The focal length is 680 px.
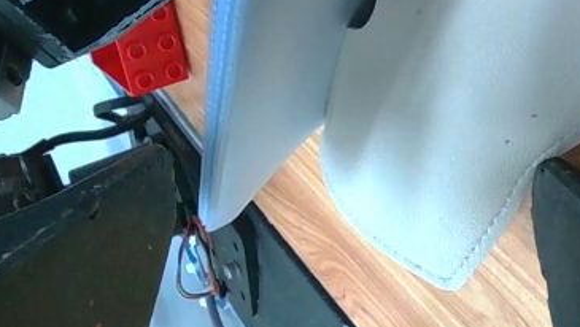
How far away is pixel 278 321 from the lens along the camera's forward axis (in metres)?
0.385

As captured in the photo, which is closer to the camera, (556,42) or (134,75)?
(556,42)

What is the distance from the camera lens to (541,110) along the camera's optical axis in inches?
5.17

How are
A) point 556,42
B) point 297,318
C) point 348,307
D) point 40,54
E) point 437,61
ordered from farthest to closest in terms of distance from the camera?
point 297,318 > point 348,307 > point 40,54 > point 437,61 > point 556,42

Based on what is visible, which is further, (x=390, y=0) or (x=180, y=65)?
(x=180, y=65)

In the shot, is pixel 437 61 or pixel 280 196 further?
pixel 280 196

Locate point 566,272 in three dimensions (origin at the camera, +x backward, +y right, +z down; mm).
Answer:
(-117, 49, 19)

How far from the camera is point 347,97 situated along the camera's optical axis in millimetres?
171

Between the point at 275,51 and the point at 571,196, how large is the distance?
6.1cm

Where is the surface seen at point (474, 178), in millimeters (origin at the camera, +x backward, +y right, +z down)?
(-154, 42, 3)

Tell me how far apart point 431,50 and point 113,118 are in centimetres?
36.6

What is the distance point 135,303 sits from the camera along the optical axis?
133 millimetres

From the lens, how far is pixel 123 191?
0.124 m

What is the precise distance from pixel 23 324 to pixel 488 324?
0.144m

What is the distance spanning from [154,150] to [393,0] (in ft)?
0.197

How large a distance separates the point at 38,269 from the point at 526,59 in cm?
9.1

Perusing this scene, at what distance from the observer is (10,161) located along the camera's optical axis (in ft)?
1.335

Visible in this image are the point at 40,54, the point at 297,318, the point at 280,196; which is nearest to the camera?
the point at 40,54

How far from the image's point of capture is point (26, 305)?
9.3 centimetres

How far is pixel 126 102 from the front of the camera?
0.463 metres

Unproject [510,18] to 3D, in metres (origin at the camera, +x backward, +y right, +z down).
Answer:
(-0.126, 0.043, -0.028)

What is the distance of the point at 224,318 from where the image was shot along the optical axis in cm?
50.0

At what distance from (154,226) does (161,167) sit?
1.2cm
